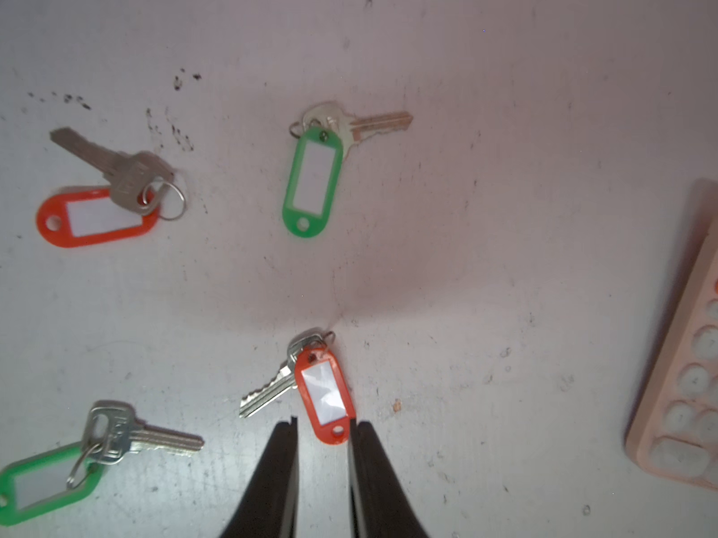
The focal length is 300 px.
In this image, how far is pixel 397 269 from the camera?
15.5 cm

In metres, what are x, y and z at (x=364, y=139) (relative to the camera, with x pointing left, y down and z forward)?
(-0.002, -0.059, 0.148)

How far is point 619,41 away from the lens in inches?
6.78

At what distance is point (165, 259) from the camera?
0.13 meters

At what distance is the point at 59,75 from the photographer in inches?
4.69

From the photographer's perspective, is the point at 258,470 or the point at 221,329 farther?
the point at 221,329

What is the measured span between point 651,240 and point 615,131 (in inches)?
2.34

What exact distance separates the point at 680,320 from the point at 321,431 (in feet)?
0.64

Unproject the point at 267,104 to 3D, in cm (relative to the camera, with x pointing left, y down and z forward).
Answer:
(4.4, -7.2, 13.8)

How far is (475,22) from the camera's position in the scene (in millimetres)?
156

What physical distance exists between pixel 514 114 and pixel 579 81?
3.9cm

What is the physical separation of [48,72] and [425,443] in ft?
0.80

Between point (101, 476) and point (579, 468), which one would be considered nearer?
point (101, 476)

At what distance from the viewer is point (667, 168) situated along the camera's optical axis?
18.2 cm

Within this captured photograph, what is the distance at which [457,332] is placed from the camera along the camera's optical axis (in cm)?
16.4

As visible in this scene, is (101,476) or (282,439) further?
(101,476)

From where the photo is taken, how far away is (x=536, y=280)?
6.72 inches
